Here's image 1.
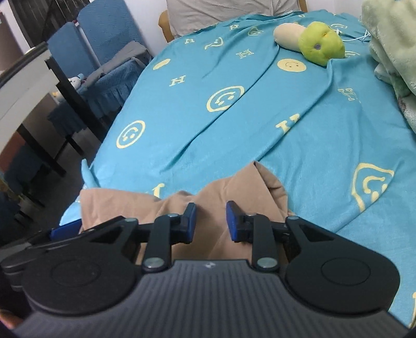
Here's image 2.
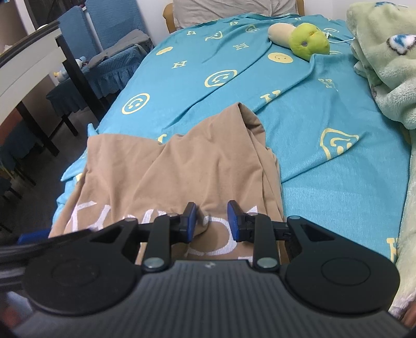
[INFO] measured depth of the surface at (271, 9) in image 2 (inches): 28.7
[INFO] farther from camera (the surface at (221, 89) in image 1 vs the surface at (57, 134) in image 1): surface at (57, 134) in image 1
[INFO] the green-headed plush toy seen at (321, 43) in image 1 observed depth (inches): 12.4
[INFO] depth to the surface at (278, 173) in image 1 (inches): 8.0
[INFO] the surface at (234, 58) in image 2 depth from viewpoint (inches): 17.7
